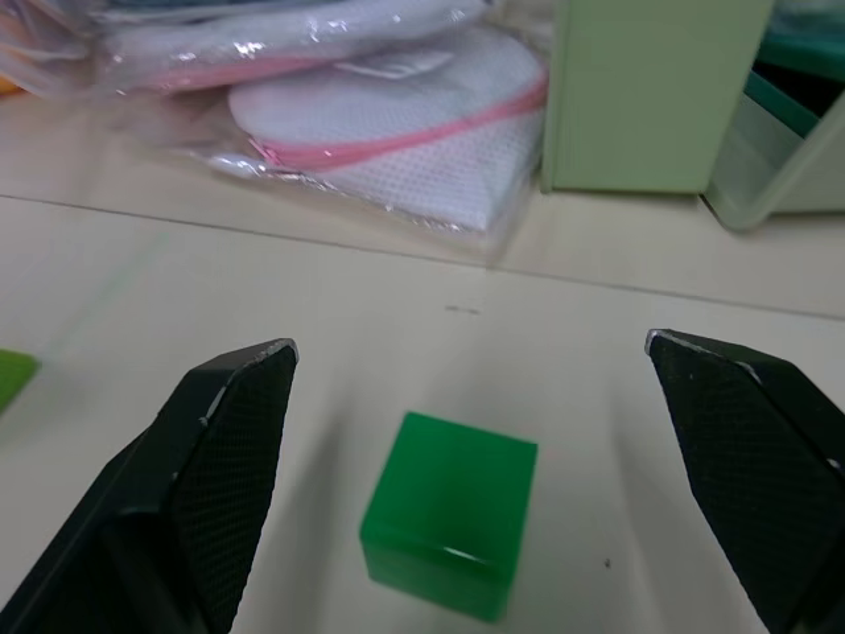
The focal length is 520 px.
The real width of the dark green block is roughly 2.8 cm.
The dark green block lies at roughly 9.6 cm from the camera.
